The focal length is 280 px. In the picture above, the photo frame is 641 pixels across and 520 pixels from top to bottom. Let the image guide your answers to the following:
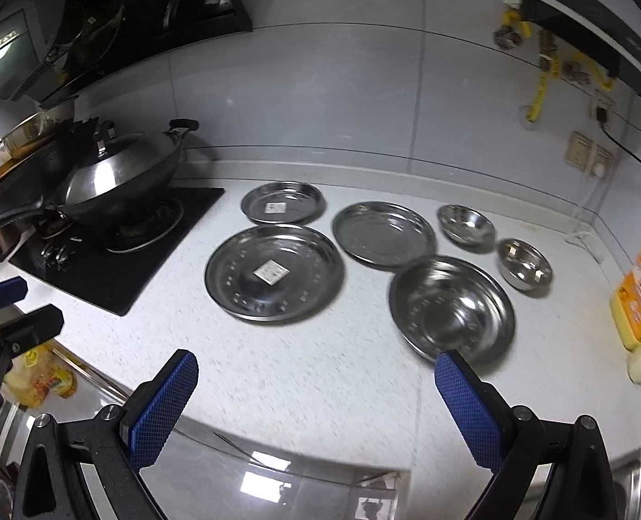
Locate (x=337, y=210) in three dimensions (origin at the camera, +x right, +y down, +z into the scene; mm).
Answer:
(36, -103, 581)

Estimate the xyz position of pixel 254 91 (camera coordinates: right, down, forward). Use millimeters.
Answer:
(-148, -391, 554)

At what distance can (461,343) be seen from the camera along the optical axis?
1.119 ft

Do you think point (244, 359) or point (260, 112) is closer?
point (244, 359)

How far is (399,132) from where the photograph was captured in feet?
1.861

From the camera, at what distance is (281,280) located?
1.409 feet

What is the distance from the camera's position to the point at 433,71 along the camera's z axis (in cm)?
45.6

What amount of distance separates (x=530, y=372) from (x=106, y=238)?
2.744 feet

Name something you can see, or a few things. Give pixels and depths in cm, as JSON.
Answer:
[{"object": "small stickered plate", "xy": [283, 203], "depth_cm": 60.0}, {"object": "large plate", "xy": [274, 273], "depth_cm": 44.1}, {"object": "large bowl", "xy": [452, 310], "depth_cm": 38.3}, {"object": "plain plate", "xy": [385, 233], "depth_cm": 52.3}]

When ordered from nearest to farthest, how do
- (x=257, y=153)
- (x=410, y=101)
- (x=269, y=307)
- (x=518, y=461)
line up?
(x=518, y=461) < (x=269, y=307) < (x=410, y=101) < (x=257, y=153)

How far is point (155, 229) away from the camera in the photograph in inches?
20.09

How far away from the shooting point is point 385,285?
0.424 metres

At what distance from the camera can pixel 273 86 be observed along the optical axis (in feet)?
1.776

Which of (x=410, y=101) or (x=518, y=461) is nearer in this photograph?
(x=518, y=461)

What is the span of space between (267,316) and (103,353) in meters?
0.265

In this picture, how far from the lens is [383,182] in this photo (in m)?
0.639

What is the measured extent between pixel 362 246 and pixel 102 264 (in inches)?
20.39

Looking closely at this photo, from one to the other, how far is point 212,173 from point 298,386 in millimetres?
615
